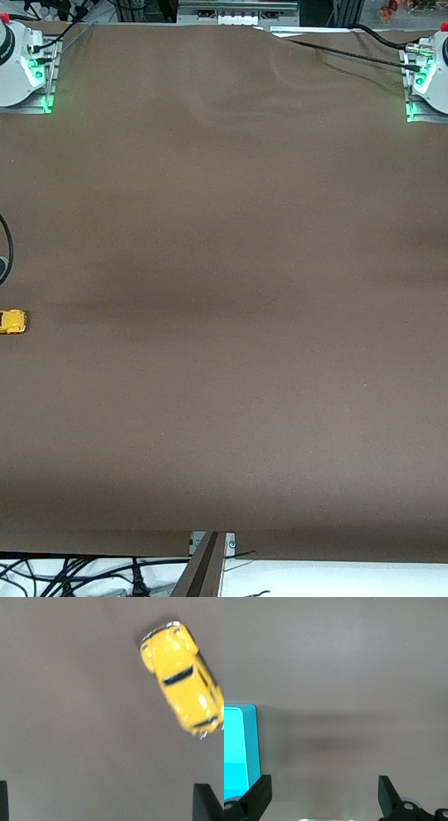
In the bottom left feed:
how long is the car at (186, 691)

10.8 cm

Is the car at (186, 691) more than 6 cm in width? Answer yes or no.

no

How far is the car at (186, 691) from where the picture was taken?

26.7 cm

